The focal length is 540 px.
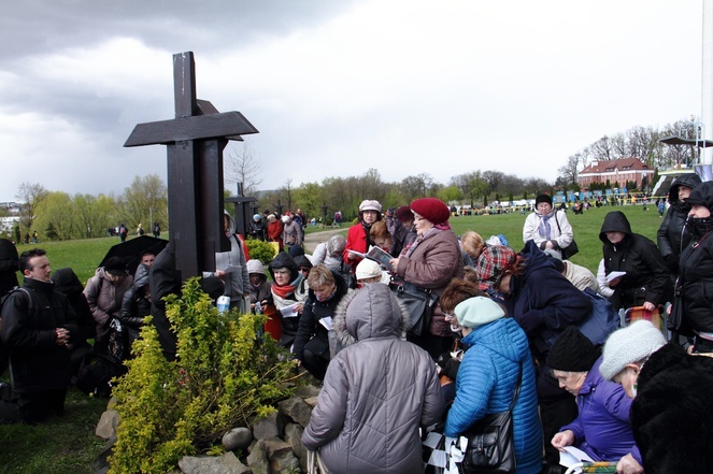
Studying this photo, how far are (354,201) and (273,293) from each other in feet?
200

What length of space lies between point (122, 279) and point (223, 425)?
383 cm

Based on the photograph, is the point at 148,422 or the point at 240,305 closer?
the point at 148,422

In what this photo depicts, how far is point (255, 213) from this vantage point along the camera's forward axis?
26.1 metres

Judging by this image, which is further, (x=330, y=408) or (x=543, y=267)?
(x=543, y=267)

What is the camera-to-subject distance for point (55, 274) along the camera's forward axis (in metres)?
6.33

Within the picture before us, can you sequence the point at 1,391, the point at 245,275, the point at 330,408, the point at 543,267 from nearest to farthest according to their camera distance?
the point at 330,408 < the point at 543,267 < the point at 1,391 < the point at 245,275

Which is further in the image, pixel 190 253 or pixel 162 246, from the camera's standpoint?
pixel 162 246

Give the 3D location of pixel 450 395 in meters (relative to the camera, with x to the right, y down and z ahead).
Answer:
(0.68, 1.15, 3.94)

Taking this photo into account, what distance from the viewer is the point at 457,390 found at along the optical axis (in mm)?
3310

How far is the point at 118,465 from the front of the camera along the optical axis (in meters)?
3.50

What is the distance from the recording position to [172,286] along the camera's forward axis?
4.66 m

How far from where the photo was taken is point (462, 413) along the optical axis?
3.16 meters

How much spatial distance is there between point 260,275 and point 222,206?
2659 mm

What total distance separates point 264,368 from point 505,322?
1862mm

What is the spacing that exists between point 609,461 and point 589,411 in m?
0.29

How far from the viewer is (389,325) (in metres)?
3.19

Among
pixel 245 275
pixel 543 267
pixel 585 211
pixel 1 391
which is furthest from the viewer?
pixel 585 211

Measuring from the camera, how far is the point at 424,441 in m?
3.41

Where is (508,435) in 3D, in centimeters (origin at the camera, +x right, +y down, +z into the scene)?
(89, 117, 319)

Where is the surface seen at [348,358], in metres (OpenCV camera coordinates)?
(-0.04, 0.70, 3.09)

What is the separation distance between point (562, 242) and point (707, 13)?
5450 centimetres

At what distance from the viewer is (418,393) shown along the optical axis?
307 cm
